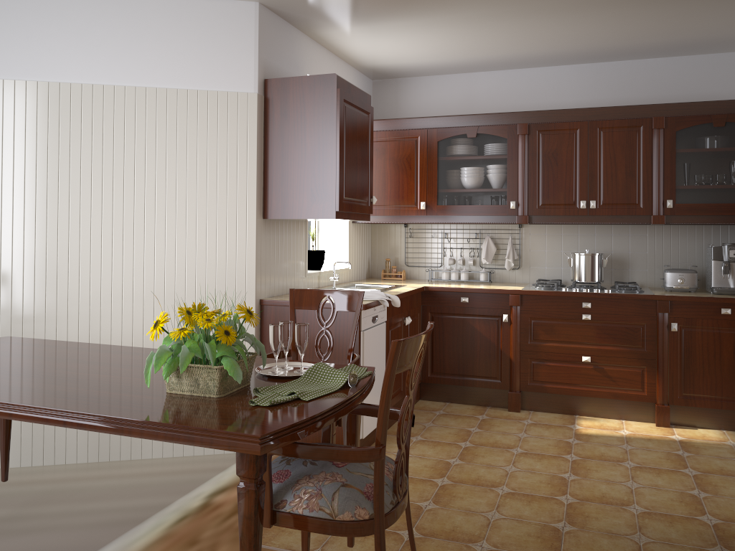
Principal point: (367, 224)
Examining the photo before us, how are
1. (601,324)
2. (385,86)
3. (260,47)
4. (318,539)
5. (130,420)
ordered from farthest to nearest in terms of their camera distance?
(385,86) > (601,324) > (260,47) > (318,539) > (130,420)

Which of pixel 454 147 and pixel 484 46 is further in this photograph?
pixel 454 147

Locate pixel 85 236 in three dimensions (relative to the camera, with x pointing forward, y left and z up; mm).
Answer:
(3264, 1449, -60)

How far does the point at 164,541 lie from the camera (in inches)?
96.0

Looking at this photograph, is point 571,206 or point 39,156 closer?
point 39,156

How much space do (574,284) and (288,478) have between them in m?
3.20

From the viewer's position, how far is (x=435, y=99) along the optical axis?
506cm

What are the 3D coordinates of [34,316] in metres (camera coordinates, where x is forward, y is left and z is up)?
(3.21, 1.69, -0.47)

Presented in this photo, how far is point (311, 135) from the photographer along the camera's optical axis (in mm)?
3432

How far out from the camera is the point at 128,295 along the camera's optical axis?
3.31m

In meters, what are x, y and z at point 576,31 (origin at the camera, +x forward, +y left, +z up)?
(3.95, -1.30, 1.20)

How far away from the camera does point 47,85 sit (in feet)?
10.6

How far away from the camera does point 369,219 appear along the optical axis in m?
3.88

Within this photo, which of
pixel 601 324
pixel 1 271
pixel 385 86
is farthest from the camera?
pixel 385 86

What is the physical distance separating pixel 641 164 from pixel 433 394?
2088mm

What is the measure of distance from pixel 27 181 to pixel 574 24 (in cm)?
317

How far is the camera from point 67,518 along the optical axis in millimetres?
2625

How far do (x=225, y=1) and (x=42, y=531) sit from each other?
2.65 meters

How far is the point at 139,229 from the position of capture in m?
3.32

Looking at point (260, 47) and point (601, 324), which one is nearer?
point (260, 47)

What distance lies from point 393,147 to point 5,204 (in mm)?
2555

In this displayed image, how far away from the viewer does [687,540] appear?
246cm

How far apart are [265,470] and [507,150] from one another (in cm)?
339
